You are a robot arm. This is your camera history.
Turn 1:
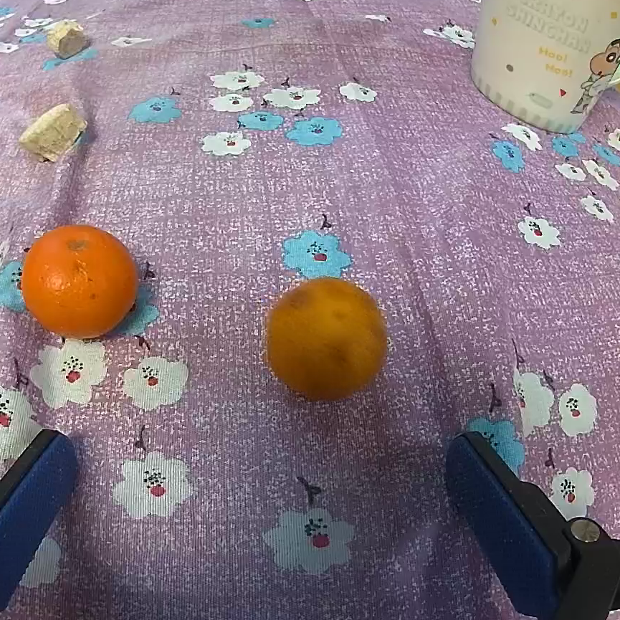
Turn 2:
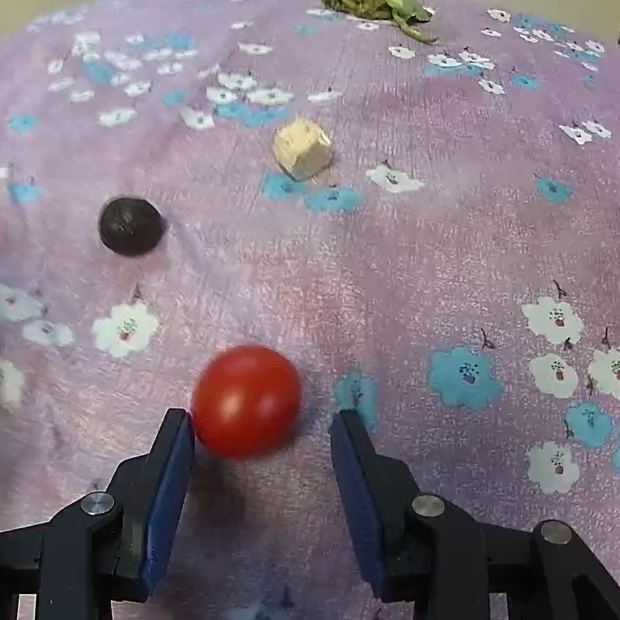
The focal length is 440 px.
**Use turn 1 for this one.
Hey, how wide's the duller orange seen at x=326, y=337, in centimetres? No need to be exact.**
3 centimeters

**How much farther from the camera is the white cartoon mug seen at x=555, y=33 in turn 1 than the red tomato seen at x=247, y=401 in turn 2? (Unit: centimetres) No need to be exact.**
4 centimeters

